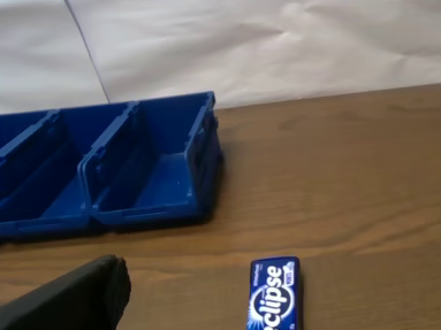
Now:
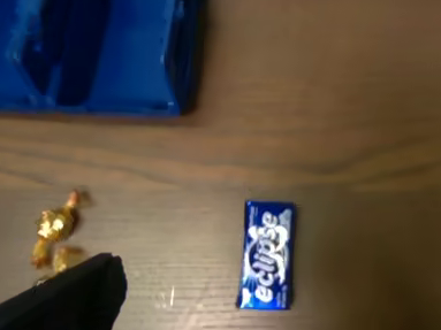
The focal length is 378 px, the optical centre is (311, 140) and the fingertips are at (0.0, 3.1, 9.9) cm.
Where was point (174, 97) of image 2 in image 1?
[193, 190]
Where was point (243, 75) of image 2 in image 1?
[252, 194]
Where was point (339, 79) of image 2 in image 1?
[332, 185]
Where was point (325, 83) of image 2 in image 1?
[321, 189]
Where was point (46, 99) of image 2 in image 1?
[93, 206]
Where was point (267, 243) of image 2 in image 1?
[272, 290]
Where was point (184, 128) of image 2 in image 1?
[201, 233]
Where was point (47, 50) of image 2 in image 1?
[103, 175]
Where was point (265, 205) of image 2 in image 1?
[269, 261]
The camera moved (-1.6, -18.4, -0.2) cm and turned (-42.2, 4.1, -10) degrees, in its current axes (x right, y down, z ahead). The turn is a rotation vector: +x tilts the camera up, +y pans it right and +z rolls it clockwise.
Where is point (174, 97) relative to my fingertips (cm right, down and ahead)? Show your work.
Match in image 1: (193, 190)
Lens distortion: small
With the camera's turn undone = (193, 190) rotated by (42.2, -4.1, 10) degrees = (150, -157)
Disparity in y = -157 − 97 = -254 px
Pixels from centre = -157 − 140 = -297 px
Depth = (focal length × move down − pixels from centre × move ahead) ÷ disparity = (378 × (-18.4) − (-297) × (-0.2)) ÷ (-254) = (-6955.2 − 59.4) ÷ (-254) = -7014.6 ÷ (-254) = 27.6 cm
Right of the camera = (x − centre x) × depth ÷ focal length = (174 − 311) × 27.6 ÷ 378 = -10.0 cm
Down from the camera = (y − centre y) × depth ÷ focal length = (97 − 140) × 27.6 ÷ 378 = -3.1 cm
Offset = (right, down, depth) − fingertips = (-10.0, -3.1, 27.6) − (0.0, 3.1, 9.9) = (-10.0, -6.2, 17.7) cm
Between the fingers? no
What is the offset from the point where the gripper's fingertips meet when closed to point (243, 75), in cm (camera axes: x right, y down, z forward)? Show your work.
Match in image 1: (252, 194)
Lens distortion: small
With the camera's turn undone = (252, 194) rotated by (42.2, -4.1, 10) degrees = (226, -134)
Disparity in y = -134 − 75 = -209 px
Pixels from centre = -134 − 140 = -274 px
Depth = (focal length × move down − pixels from centre × move ahead) ÷ disparity = (378 × (-18.4) − (-274) × (-0.2)) ÷ (-209) = (-6955.2 − 54.8) ÷ (-209) = -7010 ÷ (-209) = 33.5 cm
Right of the camera = (x − centre x) × depth ÷ focal length = (243 − 311) × 33.5 ÷ 378 = -6.0 cm
Down from the camera = (y − centre y) × depth ÷ focal length = (75 − 140) × 33.5 ÷ 378 = -5.8 cm
Offset = (right, down, depth) − fingertips = (-6.0, -5.8, 33.5) − (0.0, 3.1, 9.9) = (-6.0, -8.9, 23.6) cm
Between the fingers? no
